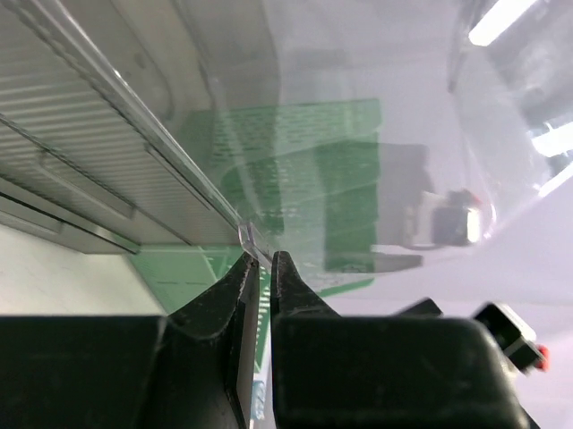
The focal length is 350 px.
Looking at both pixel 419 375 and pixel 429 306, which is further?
pixel 429 306

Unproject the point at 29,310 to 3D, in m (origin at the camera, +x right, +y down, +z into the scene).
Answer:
(-0.188, 0.070, 0.261)

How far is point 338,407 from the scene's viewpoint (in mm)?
29

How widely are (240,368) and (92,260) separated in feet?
0.97

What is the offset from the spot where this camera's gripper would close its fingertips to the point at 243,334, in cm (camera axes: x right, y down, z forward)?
(-0.3, 1.1, -6.6)

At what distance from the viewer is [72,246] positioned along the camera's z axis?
29.6 centimetres

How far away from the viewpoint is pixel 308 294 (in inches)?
3.75

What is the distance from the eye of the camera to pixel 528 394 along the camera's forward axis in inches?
32.55

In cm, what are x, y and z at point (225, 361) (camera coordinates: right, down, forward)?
(-1.0, 2.5, 6.1)

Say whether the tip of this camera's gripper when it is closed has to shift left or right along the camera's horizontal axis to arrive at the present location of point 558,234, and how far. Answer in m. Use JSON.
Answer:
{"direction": "right", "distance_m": 0.601}

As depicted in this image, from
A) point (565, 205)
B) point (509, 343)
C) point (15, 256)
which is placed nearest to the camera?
point (15, 256)

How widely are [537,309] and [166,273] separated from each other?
1.01 m

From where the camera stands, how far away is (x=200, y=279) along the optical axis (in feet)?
1.27

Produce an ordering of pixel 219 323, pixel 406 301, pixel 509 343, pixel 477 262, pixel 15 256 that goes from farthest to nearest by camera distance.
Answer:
pixel 406 301
pixel 477 262
pixel 509 343
pixel 15 256
pixel 219 323

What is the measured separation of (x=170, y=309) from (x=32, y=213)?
237 millimetres

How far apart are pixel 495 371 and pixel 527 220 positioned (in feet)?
2.81

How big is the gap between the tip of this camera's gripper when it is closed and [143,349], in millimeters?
115

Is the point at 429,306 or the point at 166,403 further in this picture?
the point at 429,306

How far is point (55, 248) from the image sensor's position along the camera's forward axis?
0.936ft

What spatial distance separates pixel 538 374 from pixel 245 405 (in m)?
1.05

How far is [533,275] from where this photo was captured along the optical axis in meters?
0.86

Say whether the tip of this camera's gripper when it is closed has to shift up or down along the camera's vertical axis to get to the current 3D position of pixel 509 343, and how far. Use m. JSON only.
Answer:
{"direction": "down", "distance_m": 0.096}

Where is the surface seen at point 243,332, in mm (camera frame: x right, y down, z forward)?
(-9, 27, 83)

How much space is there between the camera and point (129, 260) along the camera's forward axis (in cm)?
37.9

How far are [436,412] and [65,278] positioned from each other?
330 mm

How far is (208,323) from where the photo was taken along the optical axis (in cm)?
7.4

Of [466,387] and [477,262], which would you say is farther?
[477,262]
